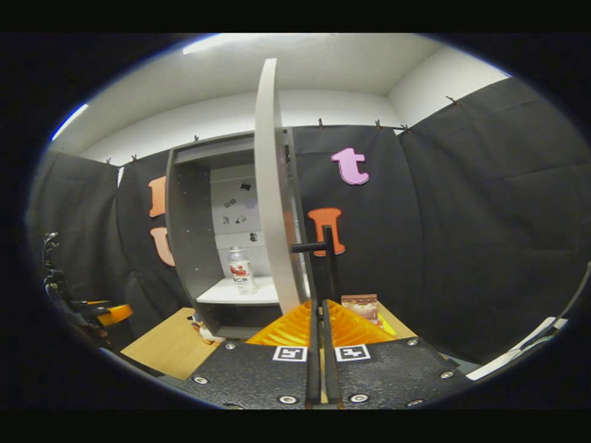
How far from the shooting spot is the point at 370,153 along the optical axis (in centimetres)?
111.0

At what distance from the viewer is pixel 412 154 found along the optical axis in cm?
108.4

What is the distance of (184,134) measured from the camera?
1429 millimetres

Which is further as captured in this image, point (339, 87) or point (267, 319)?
point (339, 87)

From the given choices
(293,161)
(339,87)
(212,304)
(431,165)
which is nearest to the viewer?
(293,161)

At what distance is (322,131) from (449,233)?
1.067 metres

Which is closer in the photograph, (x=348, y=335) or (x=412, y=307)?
(x=348, y=335)

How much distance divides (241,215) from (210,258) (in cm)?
27.2

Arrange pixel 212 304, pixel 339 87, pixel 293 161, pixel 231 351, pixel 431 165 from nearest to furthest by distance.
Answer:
pixel 231 351 → pixel 293 161 → pixel 212 304 → pixel 431 165 → pixel 339 87

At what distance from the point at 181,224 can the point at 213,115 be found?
58.01 inches

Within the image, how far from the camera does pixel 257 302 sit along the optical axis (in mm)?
548

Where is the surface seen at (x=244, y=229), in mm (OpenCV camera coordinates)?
(-239, 43, 896)

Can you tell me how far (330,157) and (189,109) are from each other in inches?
62.44

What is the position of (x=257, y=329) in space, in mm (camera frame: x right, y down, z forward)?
(-171, 508, 692)

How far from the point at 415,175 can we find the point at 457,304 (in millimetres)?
998

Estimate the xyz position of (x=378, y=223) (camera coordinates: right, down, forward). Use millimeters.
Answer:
(490, 13, 1076)

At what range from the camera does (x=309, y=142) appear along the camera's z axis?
44.74 inches

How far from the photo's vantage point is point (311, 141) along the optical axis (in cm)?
113.6

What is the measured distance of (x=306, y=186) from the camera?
1.106 m

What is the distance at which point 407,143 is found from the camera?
1111 millimetres

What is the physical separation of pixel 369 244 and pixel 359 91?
194.4 cm

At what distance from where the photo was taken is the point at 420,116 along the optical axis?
4.152 ft
